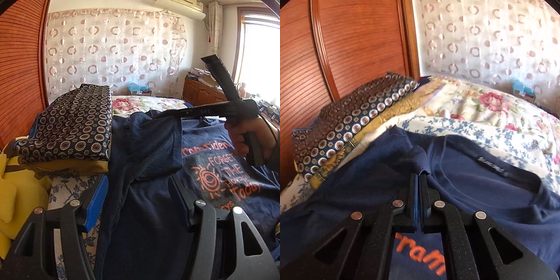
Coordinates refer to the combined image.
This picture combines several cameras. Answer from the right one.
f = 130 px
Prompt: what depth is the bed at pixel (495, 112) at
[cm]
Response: Roughly 76.1cm.

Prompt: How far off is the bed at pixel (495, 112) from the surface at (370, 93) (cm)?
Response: Best guess: 79.1cm.

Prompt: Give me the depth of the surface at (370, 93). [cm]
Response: 25.7cm or so.

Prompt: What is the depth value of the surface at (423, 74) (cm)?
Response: I'd estimate 203.9cm.

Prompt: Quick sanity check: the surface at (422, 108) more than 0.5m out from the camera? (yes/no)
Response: yes

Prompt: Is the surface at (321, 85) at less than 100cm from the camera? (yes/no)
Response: yes

